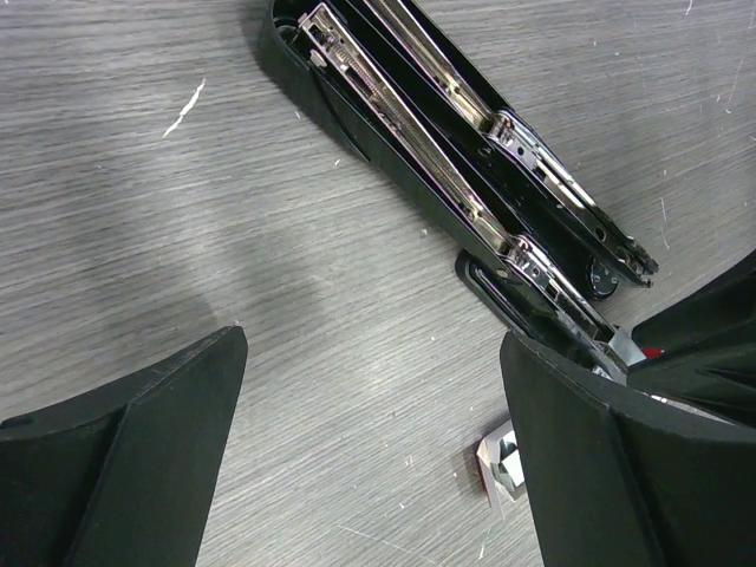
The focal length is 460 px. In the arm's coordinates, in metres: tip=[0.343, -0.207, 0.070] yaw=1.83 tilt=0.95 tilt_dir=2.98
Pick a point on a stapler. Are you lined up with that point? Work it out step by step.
Stapler: at (371, 70)
Spot straight below the gripper: (308, 319)
Offset right in the picture ≈ 0.011 m
Offset up in the picture ≈ 0.094 m
Picture right, in the arm's axes = (cos(yaw), sin(yaw)) = (cos(1.83), sin(1.83)) = (-0.256, 0.967)
Picture up, in the arm's axes = (-sin(yaw), cos(yaw)) = (-0.967, -0.256)
Move = offset right · picture right + offset up · picture up = 0.011 · (-0.256, 0.967) + 0.094 · (-0.967, -0.256) = (-0.094, -0.013) m
New position = tip + move = (0.343, -0.207) + (-0.094, -0.013) = (0.249, -0.220) m
Distance to move = √((-0.094)² + (-0.013)²) = 0.095 m
Lined up (within 0.02 m)? 0.095 ≥ 0.02, so no
